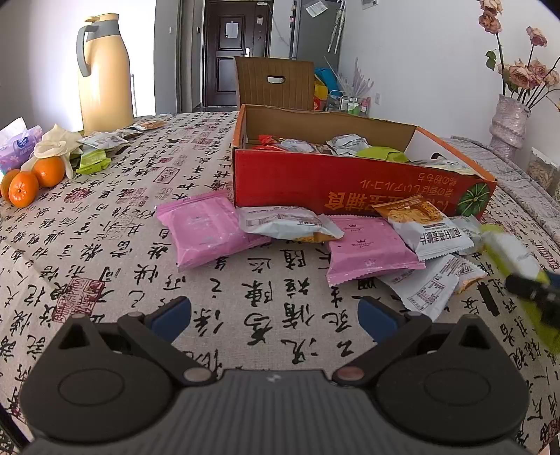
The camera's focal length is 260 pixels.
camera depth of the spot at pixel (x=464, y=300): 18.1 cm.
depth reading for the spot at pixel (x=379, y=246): 18.0 cm.
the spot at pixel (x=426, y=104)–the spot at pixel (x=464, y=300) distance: 141.5 cm.
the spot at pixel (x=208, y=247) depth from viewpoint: 18.7 cm.
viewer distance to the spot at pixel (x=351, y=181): 23.2 cm.
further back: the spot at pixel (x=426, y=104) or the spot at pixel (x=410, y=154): The spot at pixel (x=426, y=104).
